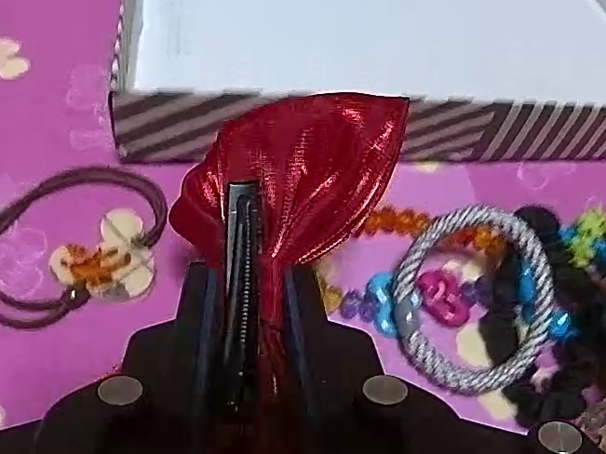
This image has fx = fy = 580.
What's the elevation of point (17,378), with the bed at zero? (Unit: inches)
About 0.0 inches.
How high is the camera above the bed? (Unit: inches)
About 6.7 inches.
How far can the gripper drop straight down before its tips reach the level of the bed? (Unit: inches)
About 2.0 inches.
